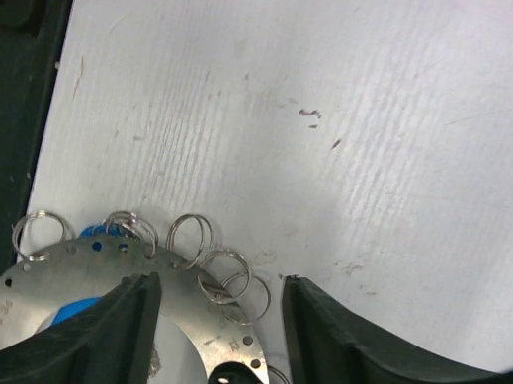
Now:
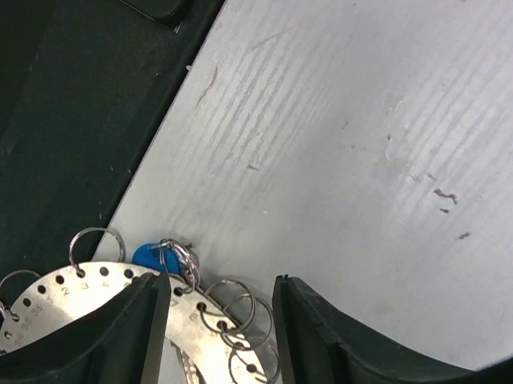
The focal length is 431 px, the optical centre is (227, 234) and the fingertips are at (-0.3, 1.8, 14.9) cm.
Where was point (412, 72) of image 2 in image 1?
[248, 17]
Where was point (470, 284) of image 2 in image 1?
[356, 185]
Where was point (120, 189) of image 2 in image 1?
[24, 196]
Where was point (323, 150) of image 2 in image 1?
[195, 104]
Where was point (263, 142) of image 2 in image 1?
[141, 113]
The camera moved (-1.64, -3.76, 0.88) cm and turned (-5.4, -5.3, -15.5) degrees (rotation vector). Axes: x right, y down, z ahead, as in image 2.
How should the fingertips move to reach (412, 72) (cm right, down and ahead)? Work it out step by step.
Match in image 1: (248, 17)
Lens distortion: small
Corrected for the turn = (248, 17) rotated by (5.4, 5.3, 15.5) degrees = (357, -20)
Shift in y = -20 - 72 = -92 px
Pixels from centre = -20 - 234 = -254 px
Depth = (focal length · move down - pixels from centre · move ahead) / shift = (431 · (-3.76) - (-254) · 0.88) / (-92) = (-1620.56 - (-223.52)) / (-92) = -1397.04 / (-92) = 15.2 cm
Right of the camera = (x - centre x) · depth / focal length = (412 - 227) · 15.2 / 431 = 6.5 cm
Down from the camera = (y - centre y) · depth / focal length = (72 - 234) · 15.2 / 431 = -5.7 cm
Offset = (right, down, depth) - fingertips = (6.5, -5.7, 15.2) - (-0.3, 1.8, 14.9) = (6.8, -7.5, 0.3) cm
Between the fingers? no
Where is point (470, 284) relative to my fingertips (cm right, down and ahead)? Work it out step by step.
Match in image 1: (356, 185)
Lens distortion: small
Corrected for the turn = (356, 185) rotated by (5.4, 5.3, 15.5) degrees = (417, 185)
Shift in y = 185 - 284 = -99 px
Pixels from centre = 185 - 234 = -49 px
Depth = (focal length · move down - pixels from centre · move ahead) / shift = (431 · (-3.76) - (-49) · 0.88) / (-99) = (-1620.56 - (-43.12)) / (-99) = -1577.44 / (-99) = 15.9 cm
Right of the camera ≈ 9.1 cm
Down from the camera ≈ 1.9 cm
Offset = (right, down, depth) - fingertips = (9.1, 1.9, 15.9) - (-0.3, 1.8, 14.9) = (9.4, 0.1, 1.0) cm
Between the fingers? no
